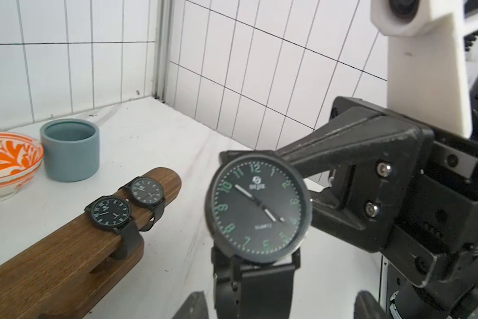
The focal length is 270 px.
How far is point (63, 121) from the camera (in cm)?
44.1
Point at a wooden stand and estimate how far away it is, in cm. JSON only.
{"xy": [55, 280], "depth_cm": 23.6}
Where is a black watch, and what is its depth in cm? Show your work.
Location: (109, 211)
Edge pixels: (101, 196), (130, 247)
Size in the image = sqrt((130 - 101)^2 + (247 - 196)^2) = 59 px
True size ≈ 6.2 cm
Distance from the camera = focal length * true size / size in the image = 270 * 6.2 / 59 = 28.4 cm
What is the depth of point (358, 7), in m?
0.581
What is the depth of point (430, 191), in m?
0.134
